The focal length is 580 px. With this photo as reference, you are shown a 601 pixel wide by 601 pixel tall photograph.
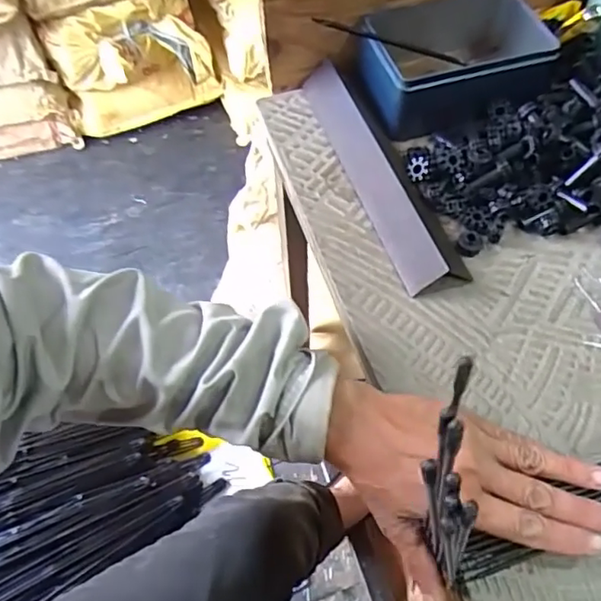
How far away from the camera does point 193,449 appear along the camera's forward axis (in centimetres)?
114.8

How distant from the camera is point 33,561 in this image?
93.4 centimetres

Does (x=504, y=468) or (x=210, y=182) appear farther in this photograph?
(x=210, y=182)

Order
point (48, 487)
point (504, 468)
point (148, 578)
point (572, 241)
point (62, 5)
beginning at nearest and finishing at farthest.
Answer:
point (504, 468) < point (572, 241) < point (148, 578) < point (48, 487) < point (62, 5)

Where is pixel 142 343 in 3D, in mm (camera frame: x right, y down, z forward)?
(-90, 25, 334)

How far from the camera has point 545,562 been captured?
32.7cm

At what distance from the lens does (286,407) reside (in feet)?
1.090

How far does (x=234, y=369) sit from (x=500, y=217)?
0.806 ft

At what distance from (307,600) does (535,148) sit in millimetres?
887

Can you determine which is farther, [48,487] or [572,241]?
[48,487]

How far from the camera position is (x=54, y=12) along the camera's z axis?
152.7cm

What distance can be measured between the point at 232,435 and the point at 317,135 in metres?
0.290

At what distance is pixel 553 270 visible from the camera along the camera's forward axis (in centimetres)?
43.8

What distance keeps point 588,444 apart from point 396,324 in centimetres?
14.4

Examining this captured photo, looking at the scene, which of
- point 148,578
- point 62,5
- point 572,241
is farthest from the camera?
point 62,5

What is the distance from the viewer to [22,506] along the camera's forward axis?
1.008m

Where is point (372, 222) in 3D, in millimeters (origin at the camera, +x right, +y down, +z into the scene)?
(57, -62, 463)

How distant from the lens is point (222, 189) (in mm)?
1607

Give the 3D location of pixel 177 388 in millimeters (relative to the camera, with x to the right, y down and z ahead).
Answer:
(-70, 50, 334)

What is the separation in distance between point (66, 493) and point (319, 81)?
84.3cm

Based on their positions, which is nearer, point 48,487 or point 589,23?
point 589,23

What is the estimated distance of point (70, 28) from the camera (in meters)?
1.536

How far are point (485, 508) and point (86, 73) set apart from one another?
1.677m
